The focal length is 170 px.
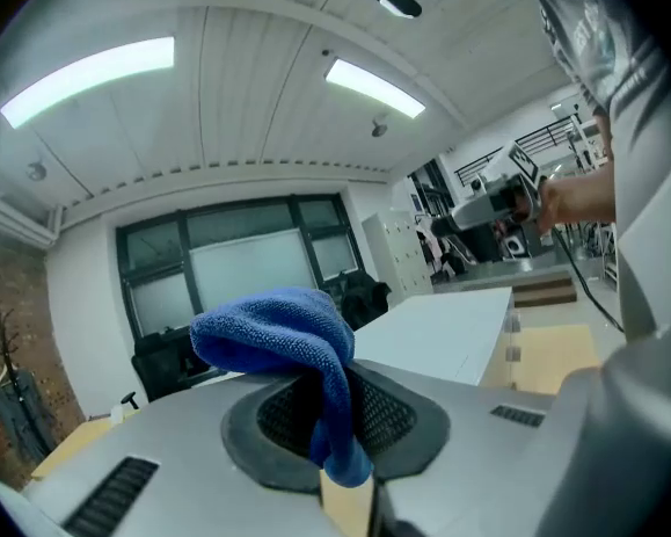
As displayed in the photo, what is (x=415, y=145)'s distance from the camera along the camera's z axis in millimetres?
2771

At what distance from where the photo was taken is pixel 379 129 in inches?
66.14

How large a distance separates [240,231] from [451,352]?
2.82 meters

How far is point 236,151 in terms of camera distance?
5.811 ft

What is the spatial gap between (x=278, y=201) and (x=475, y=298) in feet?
9.80

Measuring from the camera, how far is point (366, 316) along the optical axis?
1.15 m

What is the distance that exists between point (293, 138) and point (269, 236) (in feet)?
4.67

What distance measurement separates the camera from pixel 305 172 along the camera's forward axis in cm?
256.8

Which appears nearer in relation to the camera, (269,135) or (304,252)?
(269,135)

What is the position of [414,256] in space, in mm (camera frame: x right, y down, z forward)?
(1392, -211, 2950)

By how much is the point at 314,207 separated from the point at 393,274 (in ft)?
6.08

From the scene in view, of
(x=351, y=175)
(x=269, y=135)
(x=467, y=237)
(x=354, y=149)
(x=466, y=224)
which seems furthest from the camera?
(x=351, y=175)

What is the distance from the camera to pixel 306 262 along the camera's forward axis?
2.82m

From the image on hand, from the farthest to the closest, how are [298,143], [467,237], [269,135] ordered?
[298,143] > [269,135] > [467,237]

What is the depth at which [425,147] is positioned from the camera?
277.2 cm

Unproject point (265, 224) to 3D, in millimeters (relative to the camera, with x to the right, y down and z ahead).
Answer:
(-1112, -715, 2659)

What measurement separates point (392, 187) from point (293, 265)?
2920 mm

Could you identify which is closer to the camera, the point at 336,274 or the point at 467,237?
the point at 467,237

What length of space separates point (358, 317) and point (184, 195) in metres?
2.45

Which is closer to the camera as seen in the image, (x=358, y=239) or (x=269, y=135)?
(x=269, y=135)

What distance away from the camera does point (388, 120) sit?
200.1cm

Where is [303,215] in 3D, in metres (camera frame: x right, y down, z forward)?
(-0.569, -0.946, 2.996)

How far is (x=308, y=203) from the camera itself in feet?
10.19
